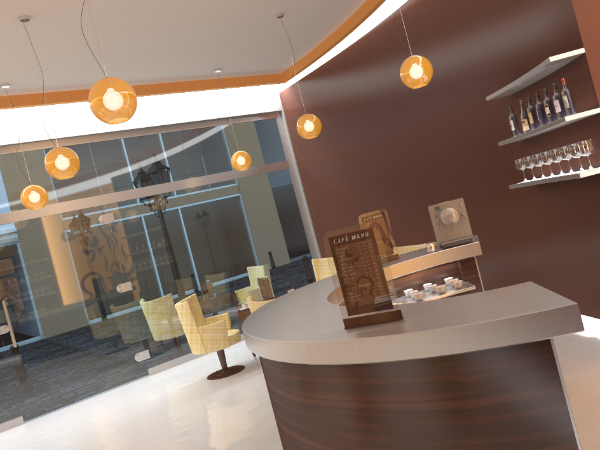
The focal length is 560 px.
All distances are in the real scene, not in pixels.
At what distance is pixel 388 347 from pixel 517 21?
399 centimetres

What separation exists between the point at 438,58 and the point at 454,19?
532 millimetres

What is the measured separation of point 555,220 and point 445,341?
3.73 metres

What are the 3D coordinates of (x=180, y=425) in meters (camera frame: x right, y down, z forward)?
(-1.12, 1.89, 5.35)

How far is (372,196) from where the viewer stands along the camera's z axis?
8.26m

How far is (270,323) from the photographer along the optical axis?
3.00 meters

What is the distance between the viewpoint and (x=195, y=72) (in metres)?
8.02

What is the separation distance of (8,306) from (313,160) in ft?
16.2

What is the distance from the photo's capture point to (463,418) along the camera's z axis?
2.04 metres

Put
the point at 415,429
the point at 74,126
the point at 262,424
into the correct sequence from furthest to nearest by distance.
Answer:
the point at 74,126, the point at 262,424, the point at 415,429

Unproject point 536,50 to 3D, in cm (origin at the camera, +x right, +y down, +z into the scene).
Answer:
(201, -149, 478)

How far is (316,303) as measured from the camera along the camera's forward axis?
3279 mm

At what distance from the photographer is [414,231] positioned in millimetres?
7656

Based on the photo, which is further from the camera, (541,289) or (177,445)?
(177,445)

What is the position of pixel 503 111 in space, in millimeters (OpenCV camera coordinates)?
(2017, -1124, 5563)

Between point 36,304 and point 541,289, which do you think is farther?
point 36,304

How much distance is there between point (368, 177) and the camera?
27.1ft

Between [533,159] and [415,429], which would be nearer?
[415,429]

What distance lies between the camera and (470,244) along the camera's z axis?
13.9 feet

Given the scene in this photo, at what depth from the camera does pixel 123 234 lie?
317 inches

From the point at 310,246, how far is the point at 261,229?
98 cm

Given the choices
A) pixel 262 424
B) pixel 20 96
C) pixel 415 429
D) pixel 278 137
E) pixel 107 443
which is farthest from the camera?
pixel 278 137

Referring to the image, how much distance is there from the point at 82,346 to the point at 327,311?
18.6 feet
